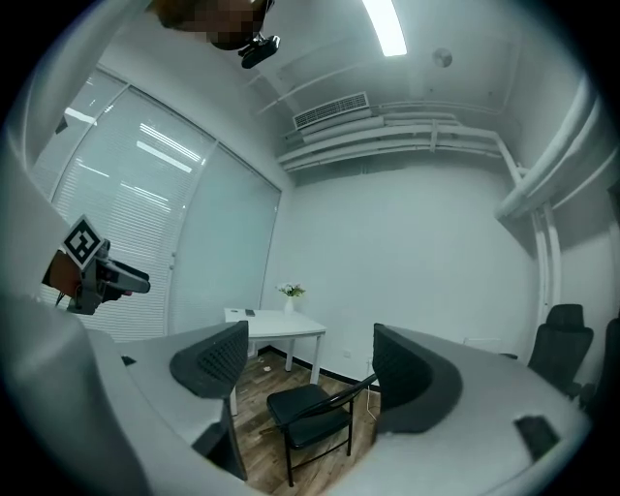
The distance from the camera to point (386, 146) is 1.39 m.
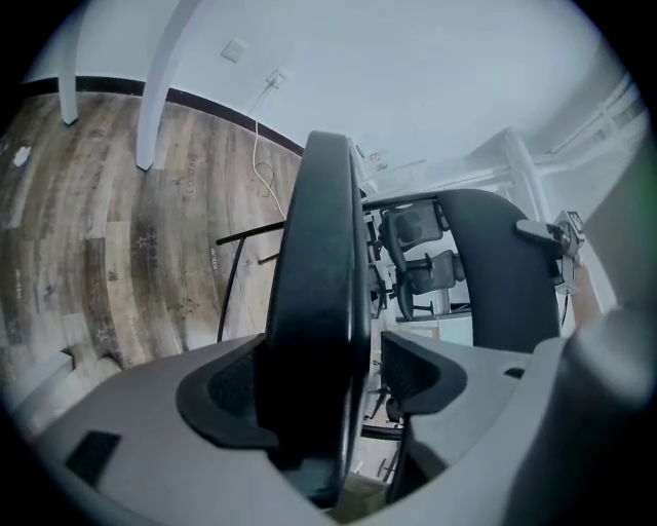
The distance from the camera to point (267, 272) is 0.75 m.
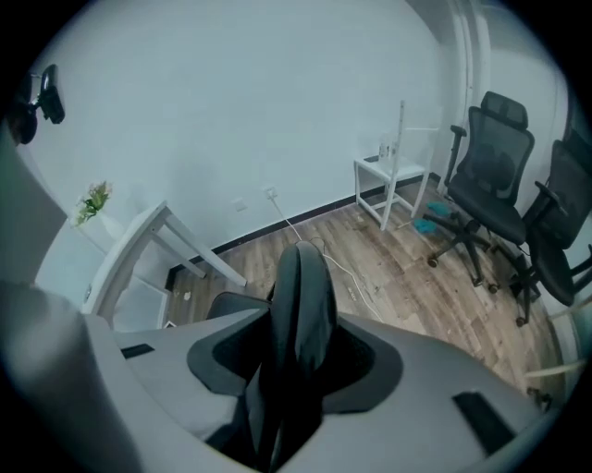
The distance from the camera to point (416, 177) is 1.19 m.
